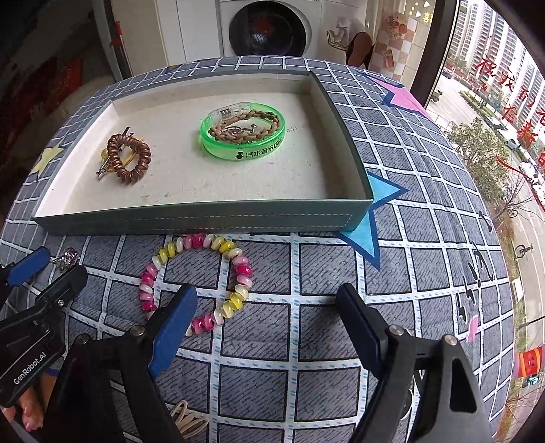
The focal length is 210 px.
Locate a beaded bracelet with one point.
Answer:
(237, 262)

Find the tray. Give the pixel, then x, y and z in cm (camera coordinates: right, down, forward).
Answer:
(209,219), at (-3.6, -0.1, 11.9)

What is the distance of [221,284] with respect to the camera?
0.120 metres

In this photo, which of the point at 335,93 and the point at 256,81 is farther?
the point at 335,93

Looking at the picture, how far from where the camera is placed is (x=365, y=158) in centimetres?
18.2

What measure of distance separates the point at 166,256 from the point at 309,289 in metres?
0.093

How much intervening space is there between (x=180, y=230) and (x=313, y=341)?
107mm

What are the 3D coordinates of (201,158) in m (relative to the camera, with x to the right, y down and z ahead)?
(-0.060, -0.054, 0.170)

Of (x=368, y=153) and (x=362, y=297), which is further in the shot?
(x=368, y=153)

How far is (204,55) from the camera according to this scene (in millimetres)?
1039

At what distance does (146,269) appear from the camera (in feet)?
0.386

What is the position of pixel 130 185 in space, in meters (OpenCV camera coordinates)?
(-0.125, -0.034, 0.156)

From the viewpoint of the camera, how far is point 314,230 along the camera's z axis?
0.136 meters

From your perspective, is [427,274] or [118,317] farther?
[427,274]

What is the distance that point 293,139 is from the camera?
0.184m

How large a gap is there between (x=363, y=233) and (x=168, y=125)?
0.224 m

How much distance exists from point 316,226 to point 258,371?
0.093m

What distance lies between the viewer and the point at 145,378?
4.4cm

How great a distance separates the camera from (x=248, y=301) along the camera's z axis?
0.379ft

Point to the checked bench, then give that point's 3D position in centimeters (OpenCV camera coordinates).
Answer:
(306, 279), at (2.1, 3.5, 12.3)
